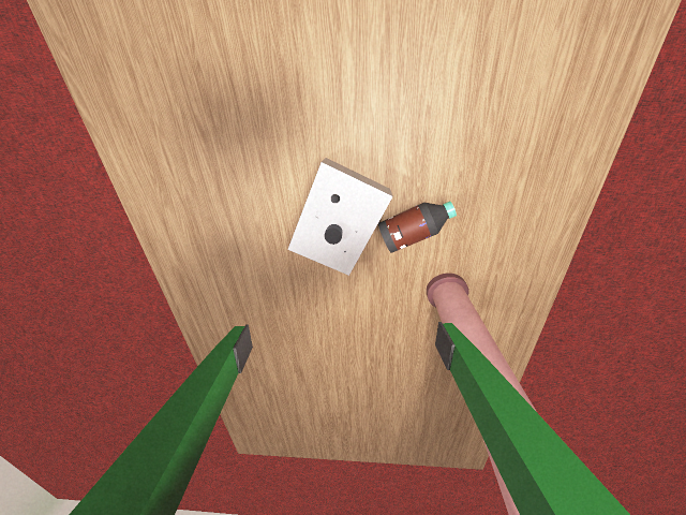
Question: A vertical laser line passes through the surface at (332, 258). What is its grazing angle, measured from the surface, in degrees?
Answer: 90

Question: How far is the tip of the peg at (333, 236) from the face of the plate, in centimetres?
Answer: 2

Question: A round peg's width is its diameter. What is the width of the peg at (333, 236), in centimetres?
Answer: 3

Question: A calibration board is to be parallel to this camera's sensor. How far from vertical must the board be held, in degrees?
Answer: 61

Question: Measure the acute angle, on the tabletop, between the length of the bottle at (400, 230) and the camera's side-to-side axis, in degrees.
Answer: 28

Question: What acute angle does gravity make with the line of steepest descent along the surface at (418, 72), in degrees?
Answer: 90

